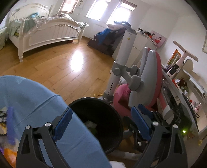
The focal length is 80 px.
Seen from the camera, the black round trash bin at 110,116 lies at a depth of 412 millimeters.
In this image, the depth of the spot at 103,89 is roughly 1196 millimeters.
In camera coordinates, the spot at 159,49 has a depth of 1582 millimeters.
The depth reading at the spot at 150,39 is 1353 millimeters.
